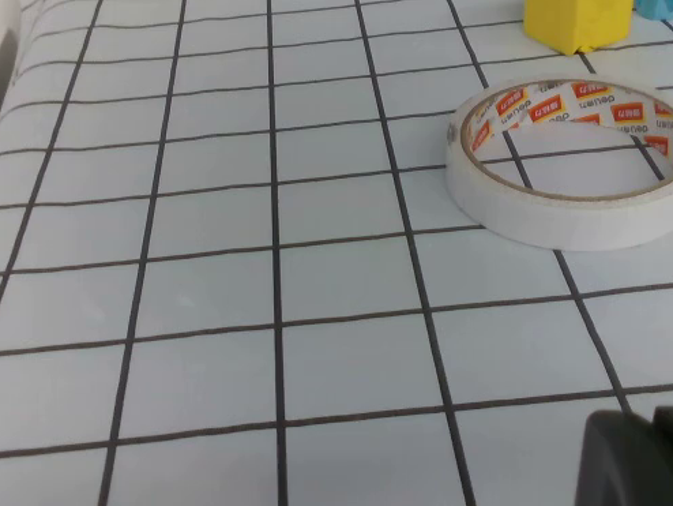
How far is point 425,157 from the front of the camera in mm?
373

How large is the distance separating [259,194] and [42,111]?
5.70 inches

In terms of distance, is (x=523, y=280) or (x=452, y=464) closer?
(x=452, y=464)

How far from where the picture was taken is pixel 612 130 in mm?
379

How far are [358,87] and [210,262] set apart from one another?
5.93 inches

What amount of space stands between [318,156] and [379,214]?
0.179 feet

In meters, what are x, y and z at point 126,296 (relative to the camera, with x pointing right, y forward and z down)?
(-0.079, 0.310, 0.016)

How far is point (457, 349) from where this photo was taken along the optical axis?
279 millimetres

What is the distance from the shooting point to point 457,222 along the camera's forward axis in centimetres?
33.4

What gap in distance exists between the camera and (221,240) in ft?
1.09

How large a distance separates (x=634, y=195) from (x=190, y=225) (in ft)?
0.57

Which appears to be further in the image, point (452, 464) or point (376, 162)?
point (376, 162)

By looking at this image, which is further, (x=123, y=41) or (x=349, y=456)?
(x=123, y=41)

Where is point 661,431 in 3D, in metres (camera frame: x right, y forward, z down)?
(0.040, 0.102, 0.022)

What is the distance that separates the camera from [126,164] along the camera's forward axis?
0.38 meters

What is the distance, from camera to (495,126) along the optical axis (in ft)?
1.24

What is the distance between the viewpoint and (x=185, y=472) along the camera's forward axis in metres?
0.25

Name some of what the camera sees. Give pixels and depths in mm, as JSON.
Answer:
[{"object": "grid table", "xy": [232, 332], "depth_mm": 292}]
